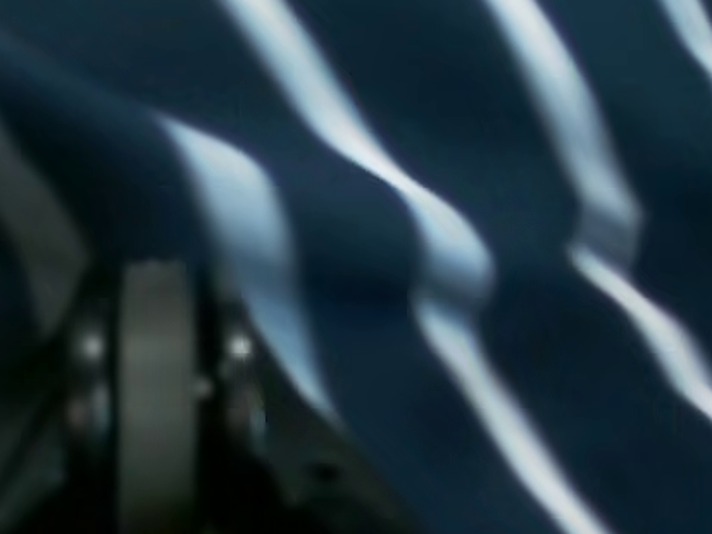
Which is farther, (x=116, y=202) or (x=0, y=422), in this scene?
(x=116, y=202)

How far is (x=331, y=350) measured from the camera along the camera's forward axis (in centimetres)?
14.7

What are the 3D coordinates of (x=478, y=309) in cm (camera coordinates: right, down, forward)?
(1.9, 0.7, 16.0)

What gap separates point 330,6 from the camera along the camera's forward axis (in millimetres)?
156

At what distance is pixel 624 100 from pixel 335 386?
0.073m

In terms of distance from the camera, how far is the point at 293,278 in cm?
14.4

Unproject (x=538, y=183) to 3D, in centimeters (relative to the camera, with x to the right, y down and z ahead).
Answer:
(2.9, -1.3, 17.0)

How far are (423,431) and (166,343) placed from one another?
64 millimetres

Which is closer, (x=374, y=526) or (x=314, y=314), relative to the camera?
(x=374, y=526)

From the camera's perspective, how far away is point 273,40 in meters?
0.152

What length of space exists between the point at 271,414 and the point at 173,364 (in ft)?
0.044

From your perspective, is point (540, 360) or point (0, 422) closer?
point (0, 422)

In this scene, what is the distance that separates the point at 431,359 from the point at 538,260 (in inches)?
1.05

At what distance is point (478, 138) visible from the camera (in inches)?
6.55

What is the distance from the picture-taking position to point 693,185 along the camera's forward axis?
18.4 cm

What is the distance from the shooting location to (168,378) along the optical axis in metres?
0.097

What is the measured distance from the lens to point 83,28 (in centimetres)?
14.2
